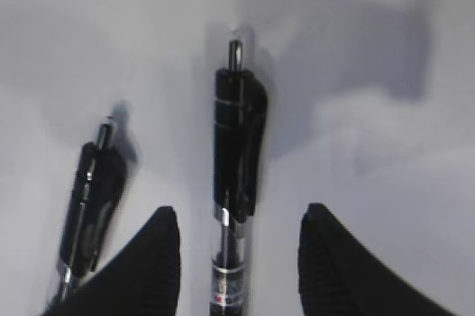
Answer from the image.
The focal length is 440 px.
required lateral move for the pen at column 101, row 169	Left
approach-axis distance from fingertips to the pen at column 101, row 169	1.0 in
